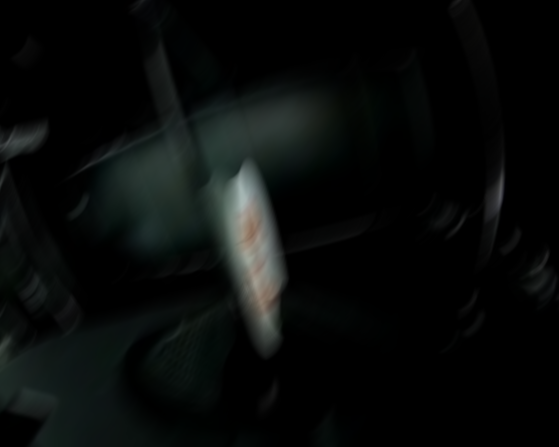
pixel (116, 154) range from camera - 11.0 in
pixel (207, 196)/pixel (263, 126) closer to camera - pixel (207, 196)
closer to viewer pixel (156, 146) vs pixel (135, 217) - pixel (156, 146)
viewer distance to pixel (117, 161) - 11.2 in
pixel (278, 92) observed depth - 10.2 in
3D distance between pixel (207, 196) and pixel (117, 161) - 13.6 in
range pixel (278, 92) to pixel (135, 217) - 14.5 in
